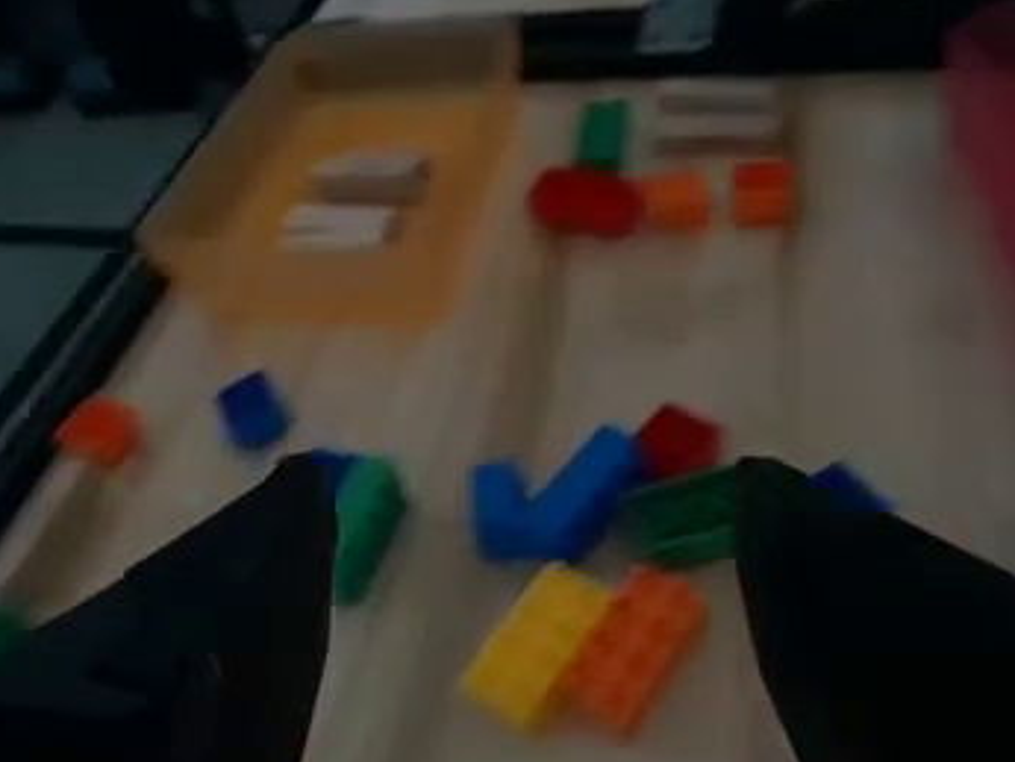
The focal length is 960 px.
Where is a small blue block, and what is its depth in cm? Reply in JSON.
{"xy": [254, 410], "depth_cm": 50.8}
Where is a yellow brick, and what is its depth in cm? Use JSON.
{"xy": [507, 684], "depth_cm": 37.6}
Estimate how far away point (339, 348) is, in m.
0.561
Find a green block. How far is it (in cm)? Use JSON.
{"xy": [372, 498], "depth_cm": 43.8}
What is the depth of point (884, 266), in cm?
52.1
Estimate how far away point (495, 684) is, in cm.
37.7
